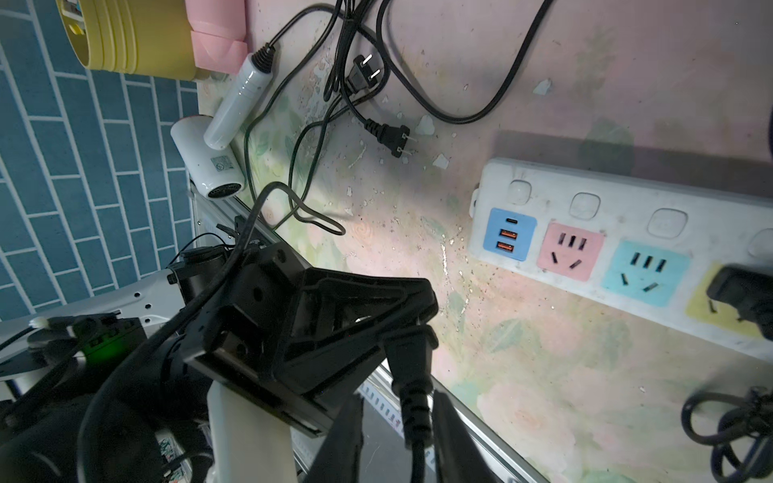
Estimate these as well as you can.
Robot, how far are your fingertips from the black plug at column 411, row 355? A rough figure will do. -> 1 inch.
